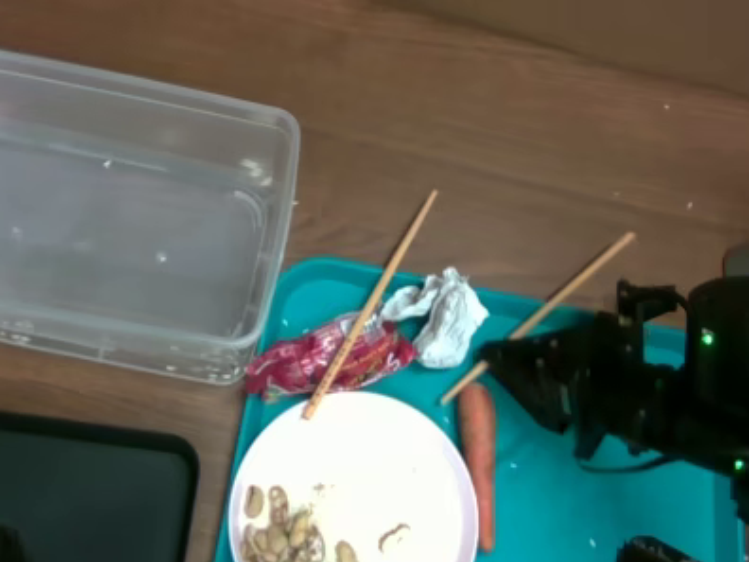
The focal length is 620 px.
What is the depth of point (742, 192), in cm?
60.9
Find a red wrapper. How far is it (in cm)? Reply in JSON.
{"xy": [286, 371], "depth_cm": 47.2}
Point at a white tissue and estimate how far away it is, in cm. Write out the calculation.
Location: (445, 299)
Edges: (416, 337), (471, 291)
Apparent span = √((471 − 416)² + (337 − 291)²) = 72 px
Real span ≈ 5.7 cm
Depth = focal length × real span / apparent span = 620 × 5.7 / 72 = 49.1 cm
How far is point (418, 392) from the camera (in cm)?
50.5
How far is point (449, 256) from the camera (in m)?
0.548
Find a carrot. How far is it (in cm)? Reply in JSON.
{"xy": [475, 413], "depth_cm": 48.1}
